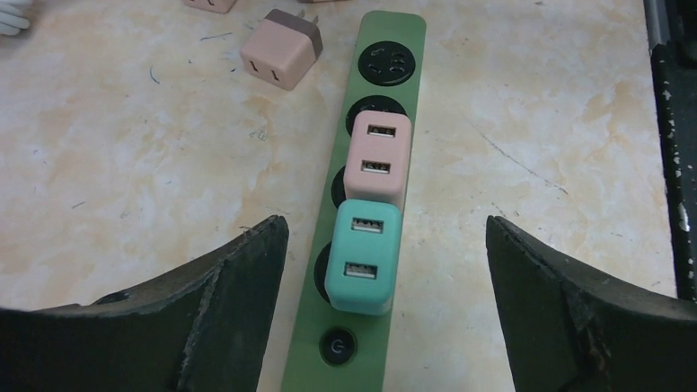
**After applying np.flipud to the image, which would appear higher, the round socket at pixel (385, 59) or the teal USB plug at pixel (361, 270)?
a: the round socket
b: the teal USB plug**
b

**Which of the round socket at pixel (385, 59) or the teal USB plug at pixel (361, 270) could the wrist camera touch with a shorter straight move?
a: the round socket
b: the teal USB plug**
b

